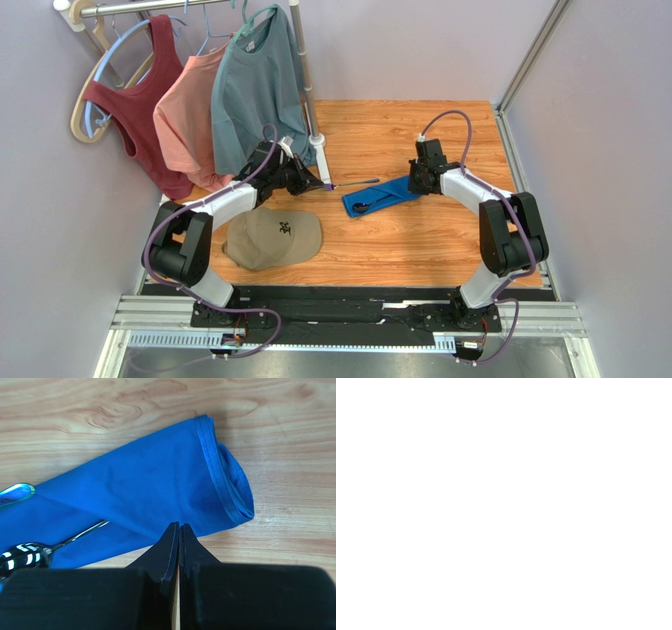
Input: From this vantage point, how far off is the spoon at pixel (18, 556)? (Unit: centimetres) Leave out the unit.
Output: 21.4
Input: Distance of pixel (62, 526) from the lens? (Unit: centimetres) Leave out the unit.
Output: 20.6
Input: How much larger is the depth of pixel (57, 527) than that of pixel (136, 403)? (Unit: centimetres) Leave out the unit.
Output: 3.6
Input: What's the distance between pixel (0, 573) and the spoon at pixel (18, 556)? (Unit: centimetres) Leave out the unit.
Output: 2.4
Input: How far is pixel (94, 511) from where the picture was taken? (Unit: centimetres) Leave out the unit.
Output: 18.2
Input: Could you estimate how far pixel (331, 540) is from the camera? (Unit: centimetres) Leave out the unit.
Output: 17.1
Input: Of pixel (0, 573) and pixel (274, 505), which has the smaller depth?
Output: pixel (274, 505)
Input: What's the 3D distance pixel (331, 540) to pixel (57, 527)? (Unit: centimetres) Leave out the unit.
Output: 23.2
